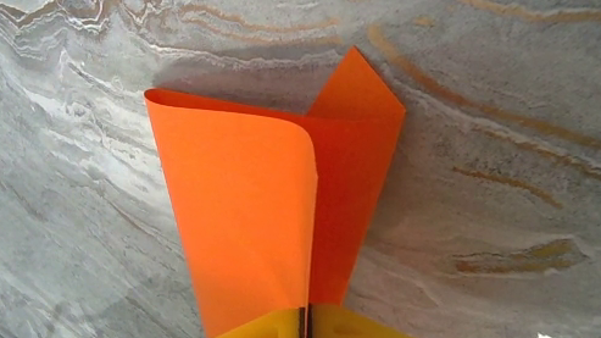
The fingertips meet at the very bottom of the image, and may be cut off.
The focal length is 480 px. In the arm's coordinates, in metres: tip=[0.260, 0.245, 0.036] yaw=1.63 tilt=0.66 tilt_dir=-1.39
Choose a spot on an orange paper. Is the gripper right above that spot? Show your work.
Orange paper: at (276, 190)
Spot straight below the gripper: (369, 261)
Gap right in the image ≈ -0.024 m
Gap up in the image ≈ 0.013 m
Image right, in the arm's axes = (cos(yaw), sin(yaw)) = (cos(1.63), sin(1.63)) = (-0.059, 0.998)
Image up, in the arm's axes = (-sin(yaw), cos(yaw)) = (-0.998, -0.059)
Move = gap right × image right + gap up × image up = -0.024 × (-0.059, 0.998) + 0.013 × (-0.998, -0.059) = (-0.012, -0.025) m
New position = tip + move = (0.260, 0.245) + (-0.012, -0.025) = (0.248, 0.220) m
Distance to move = √((-0.012)² + (-0.025)²) = 0.028 m
Lined up (within 0.02 m)? 0.028 ≥ 0.02, so no
